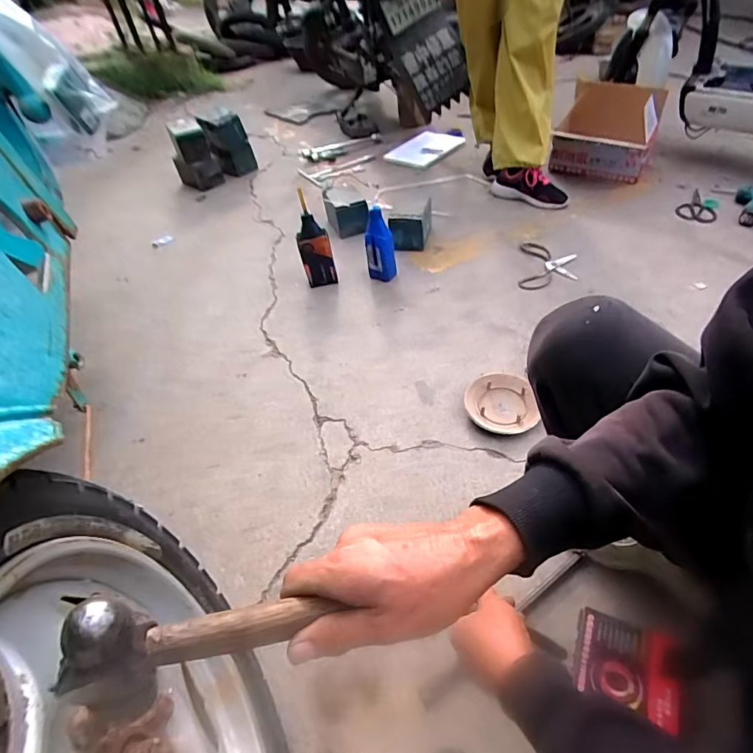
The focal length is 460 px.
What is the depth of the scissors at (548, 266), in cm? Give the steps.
Edges: (518, 281), (576, 281)
Physical span parallel to the image plane ≈ 15.4 cm
Span in the image = 576 - 518 = 58 px
Distance from the camera = focal length × physical span / span in the image = 460 × 15.4 / 58 = 122.1 cm
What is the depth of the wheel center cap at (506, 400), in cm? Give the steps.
Edges: (464, 404), (536, 404)
Physical span parallel to the image plane ≈ 14.3 cm
Span in the image = 536 - 464 = 72 px
Distance from the camera = focal length × physical span / span in the image = 460 × 14.3 / 72 = 91.4 cm
